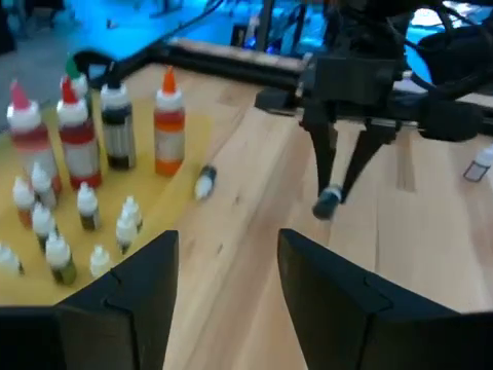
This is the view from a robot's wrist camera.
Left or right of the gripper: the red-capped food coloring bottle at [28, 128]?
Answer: Left
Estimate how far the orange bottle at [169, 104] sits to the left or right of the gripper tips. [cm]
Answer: Left by 4.2 cm
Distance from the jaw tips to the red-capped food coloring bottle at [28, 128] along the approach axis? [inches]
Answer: 8.3 in
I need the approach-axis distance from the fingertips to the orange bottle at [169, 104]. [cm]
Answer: 25.3 cm
